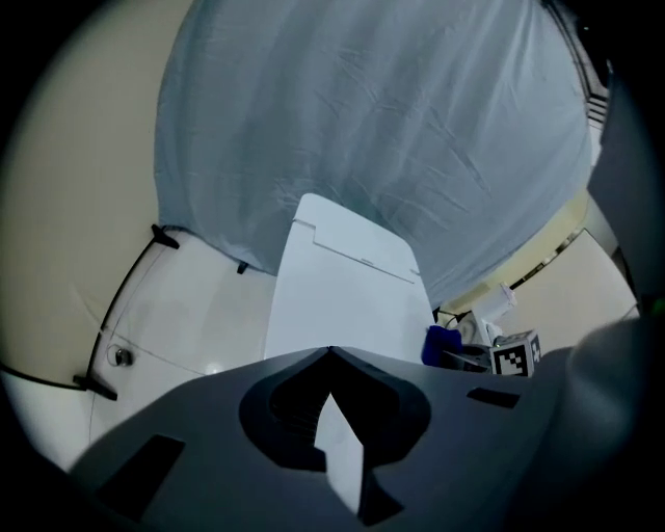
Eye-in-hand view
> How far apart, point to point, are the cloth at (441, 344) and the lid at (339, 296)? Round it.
Best guess: 24 cm.
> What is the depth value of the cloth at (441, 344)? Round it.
Estimated at 27 cm.
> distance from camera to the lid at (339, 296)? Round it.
It's 26 cm away.
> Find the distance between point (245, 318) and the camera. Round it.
About 59 cm.
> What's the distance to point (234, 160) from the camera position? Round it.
42 cm from the camera.
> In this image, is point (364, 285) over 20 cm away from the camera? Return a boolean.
True
